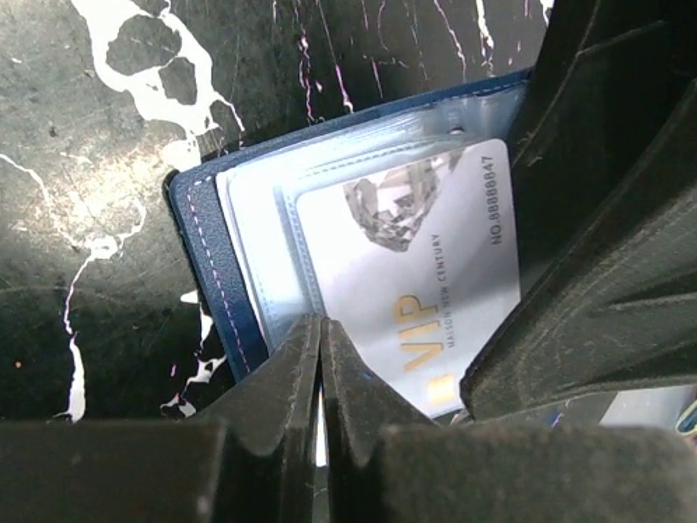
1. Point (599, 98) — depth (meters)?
Maybe 0.134 m.
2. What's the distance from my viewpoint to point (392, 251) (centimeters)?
Point (392, 251) sits about 14.4 cm away.
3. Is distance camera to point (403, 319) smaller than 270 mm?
yes
